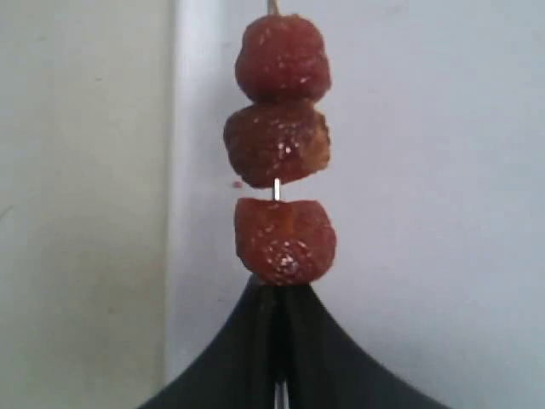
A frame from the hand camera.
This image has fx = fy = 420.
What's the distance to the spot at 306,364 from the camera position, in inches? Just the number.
2.9
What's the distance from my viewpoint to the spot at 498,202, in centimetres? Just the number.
11.8
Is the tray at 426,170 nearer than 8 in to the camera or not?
Yes.
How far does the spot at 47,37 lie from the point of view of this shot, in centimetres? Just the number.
26.9
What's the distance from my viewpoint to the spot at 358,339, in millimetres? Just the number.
143
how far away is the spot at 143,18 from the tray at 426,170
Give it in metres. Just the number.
0.161
